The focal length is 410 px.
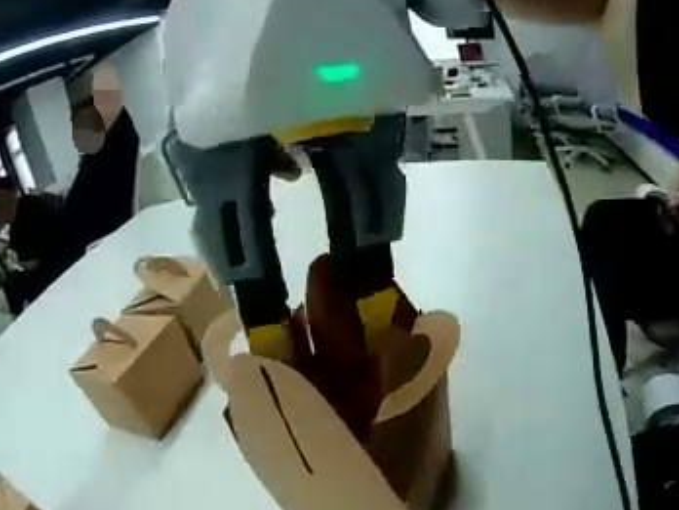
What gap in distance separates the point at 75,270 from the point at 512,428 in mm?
1085

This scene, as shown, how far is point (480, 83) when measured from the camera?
245.6 centimetres

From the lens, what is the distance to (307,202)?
84.1 cm

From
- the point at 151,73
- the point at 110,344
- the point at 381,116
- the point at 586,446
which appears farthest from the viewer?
the point at 151,73

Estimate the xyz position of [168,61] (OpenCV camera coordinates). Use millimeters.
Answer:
(-50, -60, 105)

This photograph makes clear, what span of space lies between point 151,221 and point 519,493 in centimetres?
110.3

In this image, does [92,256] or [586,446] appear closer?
[586,446]

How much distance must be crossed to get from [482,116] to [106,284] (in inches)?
101.20

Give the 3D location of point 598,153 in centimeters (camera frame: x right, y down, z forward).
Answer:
(213.5, -100.4, 296.8)

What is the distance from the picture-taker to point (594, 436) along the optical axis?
0.248m

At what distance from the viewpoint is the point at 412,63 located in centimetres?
8.9

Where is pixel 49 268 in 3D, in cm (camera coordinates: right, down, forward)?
(-154.8, -3.5, 182.0)

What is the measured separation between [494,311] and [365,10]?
1.243 ft

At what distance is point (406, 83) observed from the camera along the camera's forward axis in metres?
0.091

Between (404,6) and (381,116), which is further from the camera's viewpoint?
(381,116)

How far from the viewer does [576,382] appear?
30.0 centimetres

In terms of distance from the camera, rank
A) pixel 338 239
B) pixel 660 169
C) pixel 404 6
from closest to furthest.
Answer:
pixel 404 6, pixel 338 239, pixel 660 169

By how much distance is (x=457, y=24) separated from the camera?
0.095 metres

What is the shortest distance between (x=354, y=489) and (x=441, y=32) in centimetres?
465.2

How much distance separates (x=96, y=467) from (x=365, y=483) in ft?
1.075

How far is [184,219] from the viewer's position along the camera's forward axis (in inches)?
38.73

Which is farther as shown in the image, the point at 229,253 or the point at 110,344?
the point at 110,344

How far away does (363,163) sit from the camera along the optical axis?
0.162m
